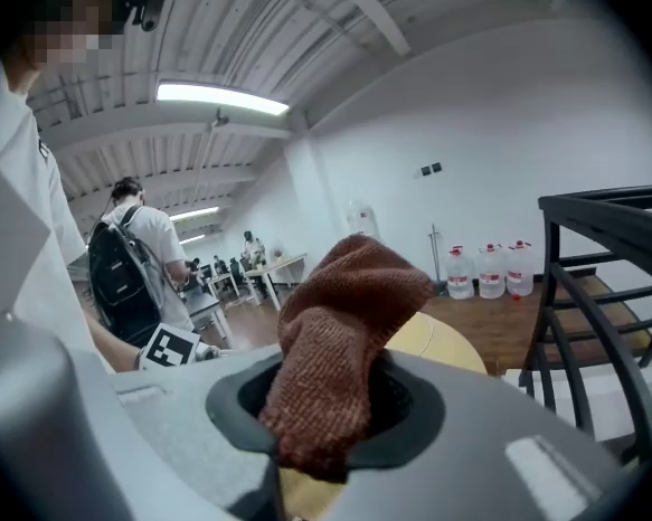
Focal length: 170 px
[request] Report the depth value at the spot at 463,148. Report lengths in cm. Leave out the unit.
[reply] 125.6
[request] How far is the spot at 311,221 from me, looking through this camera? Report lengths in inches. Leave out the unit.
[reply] 107.9
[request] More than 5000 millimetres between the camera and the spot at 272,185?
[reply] no
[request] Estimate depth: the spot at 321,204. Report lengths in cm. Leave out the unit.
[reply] 247.4
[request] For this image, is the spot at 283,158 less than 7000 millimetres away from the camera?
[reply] yes
